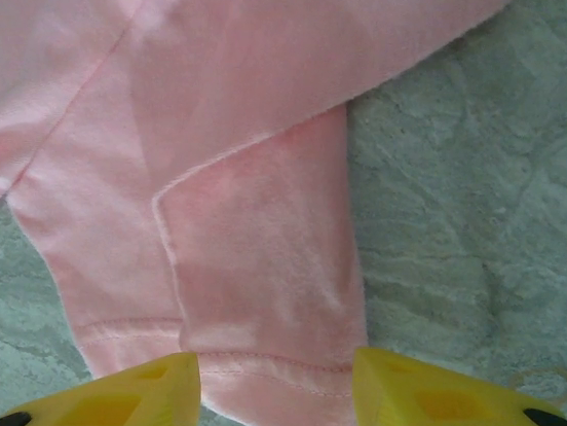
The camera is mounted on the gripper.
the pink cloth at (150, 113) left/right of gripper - left
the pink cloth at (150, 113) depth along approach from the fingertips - 5.2 centimeters
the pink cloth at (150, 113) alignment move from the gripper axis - left by 3.7 centimeters, up by 4.9 centimeters
